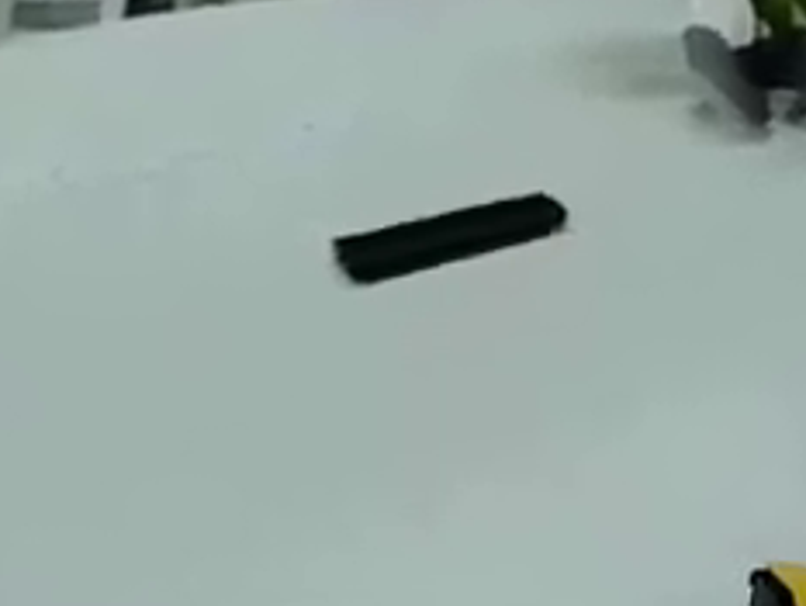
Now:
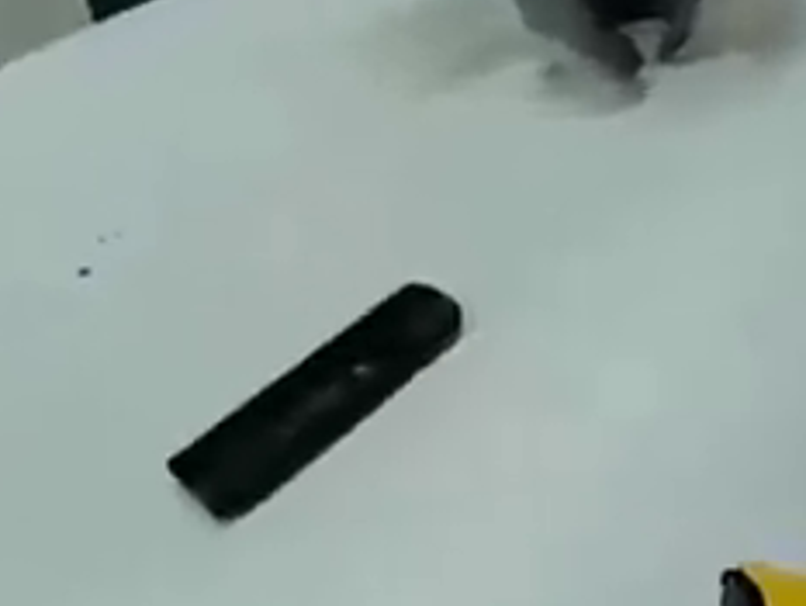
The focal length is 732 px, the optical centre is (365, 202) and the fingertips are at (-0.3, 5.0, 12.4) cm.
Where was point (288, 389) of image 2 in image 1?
[427, 226]
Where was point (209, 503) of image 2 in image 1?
[351, 270]
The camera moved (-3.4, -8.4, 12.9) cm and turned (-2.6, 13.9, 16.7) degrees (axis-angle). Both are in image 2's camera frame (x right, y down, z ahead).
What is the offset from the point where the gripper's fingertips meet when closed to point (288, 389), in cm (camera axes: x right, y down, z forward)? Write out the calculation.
In image 1: (427, 226)
Lens distortion: small
Without the rotation = (427, 226) rotated by (2.6, -13.9, -16.7) degrees = (250, 200)
Disparity in y = 200 − 389 = -189 px
Pixels from centre = 200 − 202 = -2 px
Depth = (focal length × move down − pixels from centre × move ahead) / disparity = (732 × (-8.4) − (-2) × 12.9) / (-189) = (-6148.8 − (-25.8)) / (-189) = -6123 / (-189) = 32.4 cm
Right of the camera ≈ -3.5 cm
Down from the camera ≈ 8.5 cm
Offset = (right, down, depth) − fingertips = (-3.5, 8.5, 32.4) − (-0.3, 5.0, 12.4) = (-3.2, 3.5, 20.0) cm
If I closed now, would that point be between the fingertips? no
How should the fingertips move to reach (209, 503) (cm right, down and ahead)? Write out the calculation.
In image 1: (351, 270)
Lens distortion: too large to triangulate
Depth ≈ 26.8 cm
Right of the camera ≈ -6.2 cm
Down from the camera ≈ 11.9 cm
Offset = (right, down, depth) − fingertips = (-6.2, 11.9, 26.8) − (-0.3, 5.0, 12.4) = (-5.9, 6.9, 14.4) cm
If I closed now, would that point be between the fingertips? no
